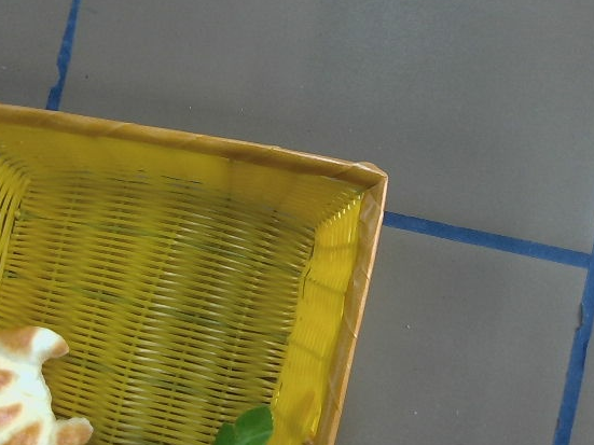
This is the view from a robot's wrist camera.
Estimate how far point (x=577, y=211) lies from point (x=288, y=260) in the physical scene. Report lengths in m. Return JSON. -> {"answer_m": 0.199}
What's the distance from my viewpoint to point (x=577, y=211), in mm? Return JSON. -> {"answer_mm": 338}
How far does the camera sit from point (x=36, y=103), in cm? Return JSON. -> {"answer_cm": 36.9}
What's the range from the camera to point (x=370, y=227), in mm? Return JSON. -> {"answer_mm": 285}
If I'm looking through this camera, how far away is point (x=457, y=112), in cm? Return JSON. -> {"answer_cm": 34.6}
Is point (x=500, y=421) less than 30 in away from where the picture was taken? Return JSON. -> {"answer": true}
